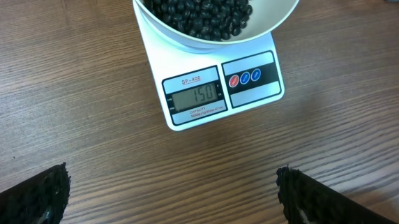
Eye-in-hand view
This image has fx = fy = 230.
Calculate the tool-frame translation, excluding approach, that aligns the gripper with the white bowl at pixel (283, 15). Roughly is fine.
=> 9 cm right, 5 cm up
What is the depth gap between the gripper fingertips and the white bowl at pixel (283, 15), along the approach direction only? Roughly is fine.
=> Approximately 13 cm
fingertips to the scale at pixel (224, 91), forward component along the approach axis only? Roughly is fine.
=> Approximately 17 cm
